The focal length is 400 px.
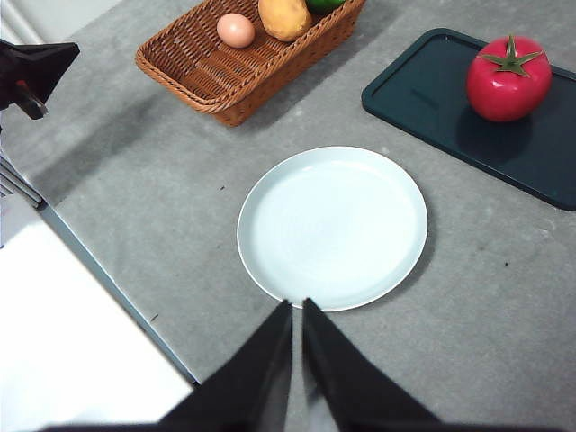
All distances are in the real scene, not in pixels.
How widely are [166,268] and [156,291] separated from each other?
0.99 inches

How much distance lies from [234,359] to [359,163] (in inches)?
14.42

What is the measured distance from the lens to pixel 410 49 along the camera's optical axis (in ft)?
1.677

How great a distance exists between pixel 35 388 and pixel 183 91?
0.341m

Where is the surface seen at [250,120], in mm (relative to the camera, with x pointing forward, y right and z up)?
(514, -56, 120)

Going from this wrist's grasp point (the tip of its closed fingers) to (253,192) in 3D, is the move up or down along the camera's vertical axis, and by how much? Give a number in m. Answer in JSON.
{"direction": "up", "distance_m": 0.054}

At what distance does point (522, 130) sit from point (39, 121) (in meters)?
0.640

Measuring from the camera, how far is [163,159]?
508 millimetres

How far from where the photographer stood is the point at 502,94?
38.9 centimetres

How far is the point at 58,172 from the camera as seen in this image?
21.04 inches

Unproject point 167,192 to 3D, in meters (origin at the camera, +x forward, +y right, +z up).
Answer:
(0.478, -0.150, 0.027)

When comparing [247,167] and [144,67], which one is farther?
[144,67]

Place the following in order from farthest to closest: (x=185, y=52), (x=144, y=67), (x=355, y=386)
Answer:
(x=185, y=52) > (x=144, y=67) > (x=355, y=386)

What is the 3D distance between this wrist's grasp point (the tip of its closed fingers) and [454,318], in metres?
0.261

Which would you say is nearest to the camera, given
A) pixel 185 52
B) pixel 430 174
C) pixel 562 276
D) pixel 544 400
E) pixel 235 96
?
pixel 544 400

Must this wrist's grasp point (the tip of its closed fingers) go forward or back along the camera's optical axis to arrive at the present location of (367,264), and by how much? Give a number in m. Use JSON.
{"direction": "forward", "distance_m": 0.254}

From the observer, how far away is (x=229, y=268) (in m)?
0.408

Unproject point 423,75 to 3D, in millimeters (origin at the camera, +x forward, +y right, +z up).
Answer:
(489, 154, 168)

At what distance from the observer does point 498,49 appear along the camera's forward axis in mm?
398

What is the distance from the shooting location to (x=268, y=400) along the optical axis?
0.079 meters

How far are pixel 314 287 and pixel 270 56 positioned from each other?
34.4 centimetres

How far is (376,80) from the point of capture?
0.495m

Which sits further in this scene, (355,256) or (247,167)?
(247,167)

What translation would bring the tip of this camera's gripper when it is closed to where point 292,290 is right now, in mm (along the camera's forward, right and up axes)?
(253, -3, -40)

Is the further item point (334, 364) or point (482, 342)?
point (482, 342)

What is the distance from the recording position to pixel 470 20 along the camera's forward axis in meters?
0.526

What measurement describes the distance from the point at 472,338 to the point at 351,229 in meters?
0.142
